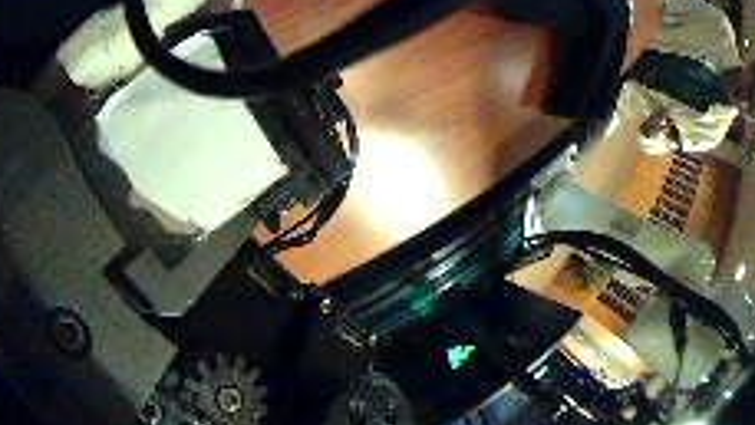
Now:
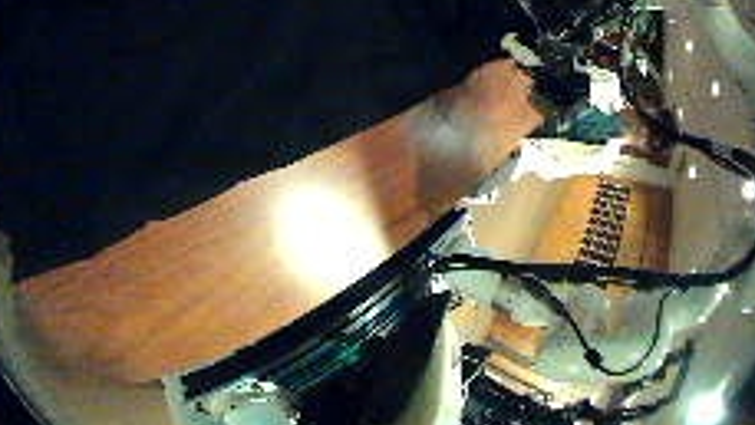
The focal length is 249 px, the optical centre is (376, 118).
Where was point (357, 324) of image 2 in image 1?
[436, 271]
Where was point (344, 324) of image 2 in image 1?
[424, 269]
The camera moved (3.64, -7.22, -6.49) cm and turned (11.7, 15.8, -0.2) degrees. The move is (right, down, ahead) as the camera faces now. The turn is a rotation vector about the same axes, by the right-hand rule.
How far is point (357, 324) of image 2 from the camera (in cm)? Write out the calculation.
Same point in image 1: (436, 271)
Lens distortion: too large to triangulate
Depth by eye ≈ 31.8 cm
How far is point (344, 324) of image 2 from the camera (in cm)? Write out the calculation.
Same point in image 1: (424, 269)
Lens distortion: too large to triangulate
Depth by eye ≈ 30.3 cm
